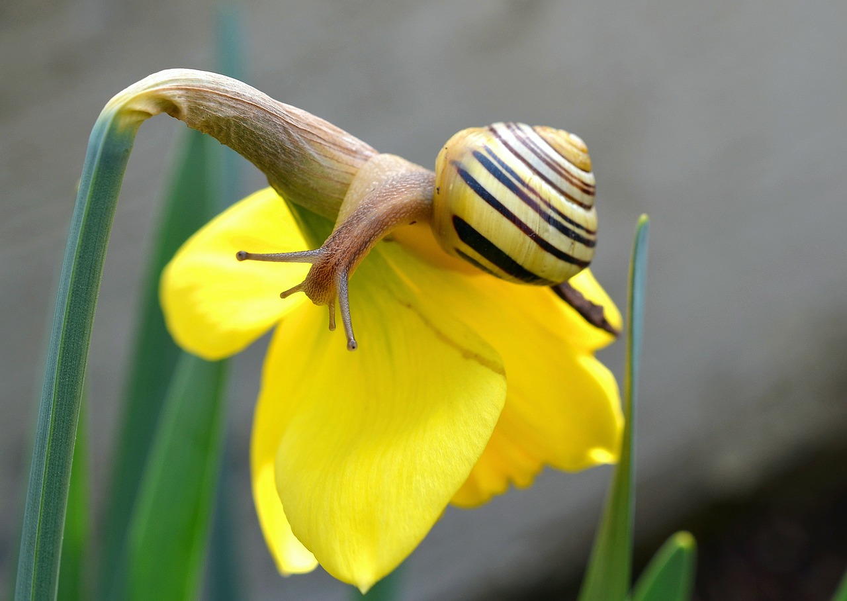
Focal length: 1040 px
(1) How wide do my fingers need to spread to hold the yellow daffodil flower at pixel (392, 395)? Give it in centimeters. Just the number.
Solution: 5.5
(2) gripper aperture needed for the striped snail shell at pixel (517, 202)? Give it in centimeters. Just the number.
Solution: 1.9
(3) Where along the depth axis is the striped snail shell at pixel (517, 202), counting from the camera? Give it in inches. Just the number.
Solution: 4.3
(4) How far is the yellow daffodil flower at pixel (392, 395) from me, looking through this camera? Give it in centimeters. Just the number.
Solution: 11.8
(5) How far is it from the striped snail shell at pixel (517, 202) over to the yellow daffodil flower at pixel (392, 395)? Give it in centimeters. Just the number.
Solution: 2.7
